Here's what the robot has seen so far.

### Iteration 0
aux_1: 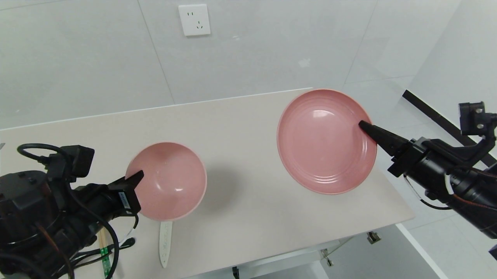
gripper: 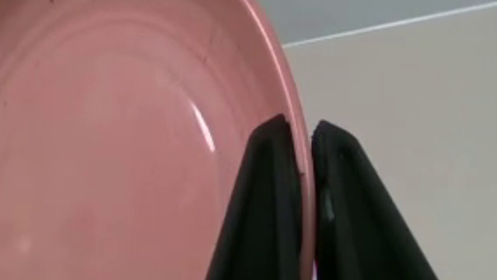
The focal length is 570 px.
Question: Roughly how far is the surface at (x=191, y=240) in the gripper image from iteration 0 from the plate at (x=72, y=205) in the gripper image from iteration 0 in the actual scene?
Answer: 4.6cm.

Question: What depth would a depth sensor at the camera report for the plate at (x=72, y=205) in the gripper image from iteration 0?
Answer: 16.9cm.


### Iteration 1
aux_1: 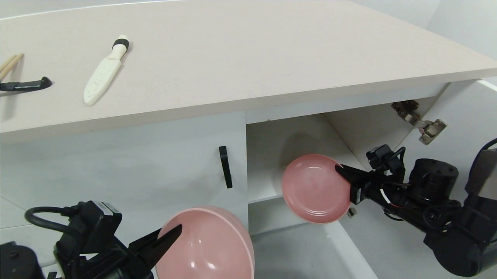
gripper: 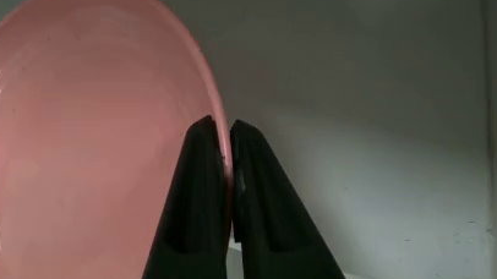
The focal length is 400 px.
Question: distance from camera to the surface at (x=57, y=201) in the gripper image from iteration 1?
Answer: 17.1cm.

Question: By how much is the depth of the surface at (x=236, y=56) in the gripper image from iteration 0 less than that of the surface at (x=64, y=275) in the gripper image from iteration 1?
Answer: 2.7cm.

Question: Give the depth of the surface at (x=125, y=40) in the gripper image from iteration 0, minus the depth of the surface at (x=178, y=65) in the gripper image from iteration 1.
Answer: 2.3cm.

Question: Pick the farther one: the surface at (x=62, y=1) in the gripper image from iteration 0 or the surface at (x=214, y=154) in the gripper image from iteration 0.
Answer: The surface at (x=62, y=1) in the gripper image from iteration 0.

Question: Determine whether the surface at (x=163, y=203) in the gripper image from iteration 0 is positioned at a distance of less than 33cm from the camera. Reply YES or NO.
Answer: YES.

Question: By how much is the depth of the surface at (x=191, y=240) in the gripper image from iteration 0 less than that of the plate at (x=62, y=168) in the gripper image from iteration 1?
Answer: 2.8cm.

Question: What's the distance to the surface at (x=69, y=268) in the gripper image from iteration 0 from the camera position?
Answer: 16.6cm.

